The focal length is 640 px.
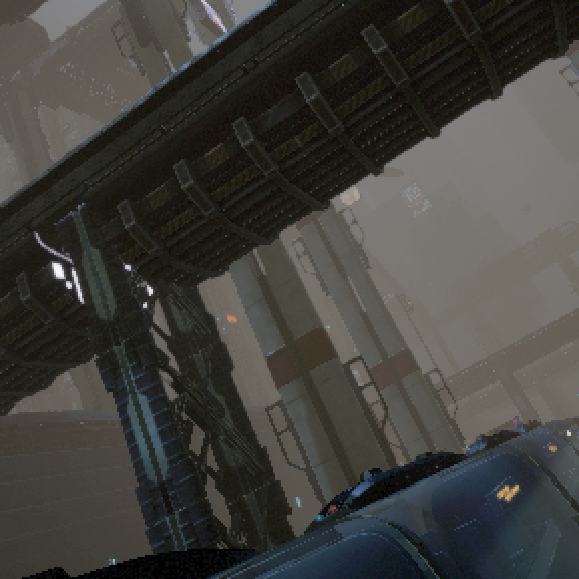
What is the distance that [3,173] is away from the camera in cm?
7237

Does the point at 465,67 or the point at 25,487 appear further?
the point at 25,487

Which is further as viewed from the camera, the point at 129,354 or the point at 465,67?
the point at 129,354

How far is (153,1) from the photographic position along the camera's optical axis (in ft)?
85.3

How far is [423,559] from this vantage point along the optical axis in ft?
18.6

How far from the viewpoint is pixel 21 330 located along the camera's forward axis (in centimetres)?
1280

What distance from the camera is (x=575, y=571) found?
39.9 ft

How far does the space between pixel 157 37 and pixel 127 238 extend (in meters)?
17.0

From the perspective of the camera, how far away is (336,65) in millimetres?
10300

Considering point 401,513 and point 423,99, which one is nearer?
point 423,99

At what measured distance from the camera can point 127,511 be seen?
29.3m

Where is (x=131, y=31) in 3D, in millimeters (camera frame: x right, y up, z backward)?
(-6807, 11182, -26268)

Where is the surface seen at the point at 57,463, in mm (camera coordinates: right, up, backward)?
(-9345, -6730, -27070)

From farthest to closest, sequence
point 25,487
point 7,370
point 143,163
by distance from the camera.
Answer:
point 25,487 → point 7,370 → point 143,163

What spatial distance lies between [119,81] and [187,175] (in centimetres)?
4381

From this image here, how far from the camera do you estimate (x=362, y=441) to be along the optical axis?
19.7m

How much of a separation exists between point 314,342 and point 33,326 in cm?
991

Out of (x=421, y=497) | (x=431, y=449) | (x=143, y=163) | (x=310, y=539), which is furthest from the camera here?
(x=421, y=497)

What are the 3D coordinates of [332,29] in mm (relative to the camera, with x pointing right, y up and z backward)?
(714, 4361, -10180)

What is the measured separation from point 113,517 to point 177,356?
16.9 meters

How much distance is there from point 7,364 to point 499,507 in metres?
9.81

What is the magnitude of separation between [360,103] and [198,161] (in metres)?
3.05

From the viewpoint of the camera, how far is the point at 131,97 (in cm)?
5269
